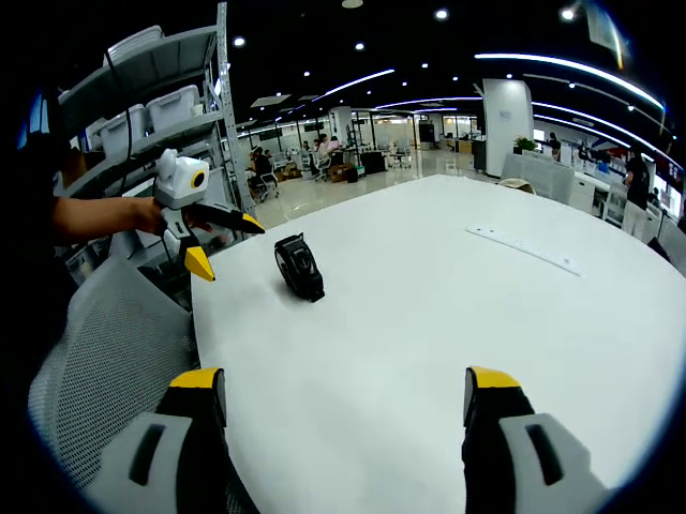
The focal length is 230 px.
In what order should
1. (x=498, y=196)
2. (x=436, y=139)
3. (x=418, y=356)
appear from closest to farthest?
(x=418, y=356) → (x=498, y=196) → (x=436, y=139)

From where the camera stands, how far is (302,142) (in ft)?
18.524

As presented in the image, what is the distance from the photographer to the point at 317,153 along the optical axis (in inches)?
202.03

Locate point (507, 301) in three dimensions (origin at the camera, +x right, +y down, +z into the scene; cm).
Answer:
(23.6, 5.4, 27.1)

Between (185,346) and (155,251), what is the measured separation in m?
0.933

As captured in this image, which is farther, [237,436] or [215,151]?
[215,151]

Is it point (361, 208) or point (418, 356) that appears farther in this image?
point (361, 208)

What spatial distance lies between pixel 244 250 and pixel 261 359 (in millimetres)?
371

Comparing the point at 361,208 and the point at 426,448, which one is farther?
the point at 361,208

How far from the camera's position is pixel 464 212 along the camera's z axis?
57.3cm

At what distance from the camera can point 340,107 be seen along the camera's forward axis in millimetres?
5388

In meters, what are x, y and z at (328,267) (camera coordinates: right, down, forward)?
(-0.035, 0.004, 0.421)

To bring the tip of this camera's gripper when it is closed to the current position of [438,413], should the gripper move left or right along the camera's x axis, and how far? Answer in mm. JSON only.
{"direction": "right", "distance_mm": 83}

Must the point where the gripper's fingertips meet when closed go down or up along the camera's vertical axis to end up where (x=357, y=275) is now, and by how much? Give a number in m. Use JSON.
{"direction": "up", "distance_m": 0.043}

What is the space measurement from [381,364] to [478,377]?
0.155 meters

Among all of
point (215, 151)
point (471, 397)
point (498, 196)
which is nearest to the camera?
point (471, 397)

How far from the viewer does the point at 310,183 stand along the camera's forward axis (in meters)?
5.084

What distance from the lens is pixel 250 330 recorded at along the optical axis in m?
0.302

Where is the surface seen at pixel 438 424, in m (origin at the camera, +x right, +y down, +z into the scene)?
(0.085, 0.148, 0.159)

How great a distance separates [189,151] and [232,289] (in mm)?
2045

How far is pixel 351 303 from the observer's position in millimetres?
326

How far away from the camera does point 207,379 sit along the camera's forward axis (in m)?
0.085

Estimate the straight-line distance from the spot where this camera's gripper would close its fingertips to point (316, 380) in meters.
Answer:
0.123

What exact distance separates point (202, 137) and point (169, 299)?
1.334 m

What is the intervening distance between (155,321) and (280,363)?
0.726 feet

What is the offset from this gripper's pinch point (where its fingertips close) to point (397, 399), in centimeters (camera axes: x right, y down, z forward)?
(4.5, 7.1, 6.6)

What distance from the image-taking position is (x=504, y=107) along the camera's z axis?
321.2cm
